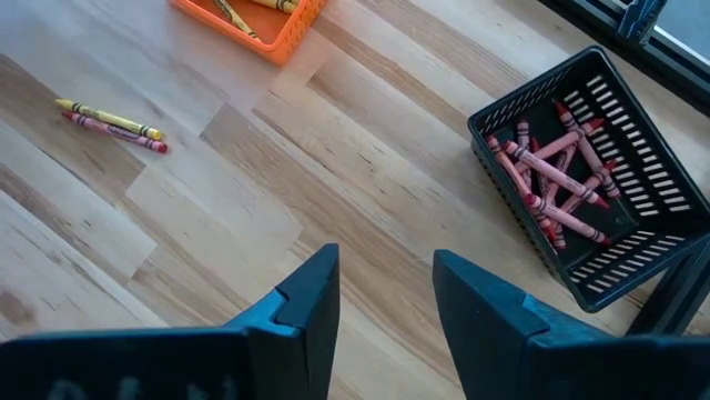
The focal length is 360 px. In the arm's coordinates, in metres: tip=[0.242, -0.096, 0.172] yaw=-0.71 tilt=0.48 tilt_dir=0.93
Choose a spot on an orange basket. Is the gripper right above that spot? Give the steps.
Orange basket: at (277, 42)
Spot straight below the gripper: (383, 251)
Gap right in the image ~ -0.075 m
Gap up in the image ~ 0.149 m
Image right, in the arm's axes = (cos(yaw), sin(yaw)) = (cos(-0.71), sin(-0.71)) = (0.758, -0.652)
Image up, in the arm's axes = (-sin(yaw), cos(yaw)) = (0.652, 0.758)
Move = gap right * image right + gap up * image up = -0.075 * (0.758, -0.652) + 0.149 * (0.652, 0.758) = (0.040, 0.162) m
Goal = tip + move = (0.242, -0.096) + (0.040, 0.162) = (0.282, 0.066) m
Length of the move = sqrt(0.040**2 + 0.162**2) = 0.167 m
Lined up (within 0.02 m)? 0.167 >= 0.02, so no
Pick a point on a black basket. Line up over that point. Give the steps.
Black basket: at (655, 223)
Spot straight below the gripper: (383, 251)
Gap right in the image ~ 0.211 m
Gap up in the image ~ 0.021 m
Image right, in the arm's axes = (cos(yaw), sin(yaw)) = (cos(-0.71), sin(-0.71)) = (0.758, -0.652)
Image up, in the arm's axes = (-sin(yaw), cos(yaw)) = (0.652, 0.758)
Move = gap right * image right + gap up * image up = 0.211 * (0.758, -0.652) + 0.021 * (0.652, 0.758) = (0.174, -0.122) m
Goal = tip + move = (0.242, -0.096) + (0.174, -0.122) = (0.416, -0.218) m
Length of the move = sqrt(0.174**2 + (-0.122)**2) = 0.213 m
Lined up before the move (within 0.02 m)? 0.213 >= 0.02, so no
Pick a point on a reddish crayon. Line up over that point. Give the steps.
Reddish crayon: at (514, 150)
Spot straight below the gripper: (383, 251)
Gap right in the image ~ 0.100 m
Gap up in the image ~ 0.077 m
Image right, in the arm's axes = (cos(yaw), sin(yaw)) = (cos(-0.71), sin(-0.71)) = (0.758, -0.652)
Image up, in the arm's axes = (-sin(yaw), cos(yaw)) = (0.652, 0.758)
Move = gap right * image right + gap up * image up = 0.100 * (0.758, -0.652) + 0.077 * (0.652, 0.758) = (0.126, -0.007) m
Goal = tip + move = (0.242, -0.096) + (0.126, -0.007) = (0.368, -0.103) m
Length of the move = sqrt(0.126**2 + (-0.007)**2) = 0.126 m
Lined up before the move (within 0.02 m)? 0.126 >= 0.02, so no
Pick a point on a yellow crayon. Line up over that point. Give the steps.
Yellow crayon: at (141, 129)
Spot straight below the gripper: (383, 251)
Gap right in the image ~ -0.199 m
Gap up in the image ~ 0.100 m
Image right, in the arm's axes = (cos(yaw), sin(yaw)) = (cos(-0.71), sin(-0.71)) = (0.758, -0.652)
Image up, in the arm's axes = (-sin(yaw), cos(yaw)) = (0.652, 0.758)
Move = gap right * image right + gap up * image up = -0.199 * (0.758, -0.652) + 0.100 * (0.652, 0.758) = (-0.086, 0.206) m
Goal = tip + move = (0.242, -0.096) + (-0.086, 0.206) = (0.156, 0.110) m
Length of the move = sqrt((-0.086)**2 + 0.206**2) = 0.223 m
Lined up before the move (within 0.02 m)? 0.223 >= 0.02, so no
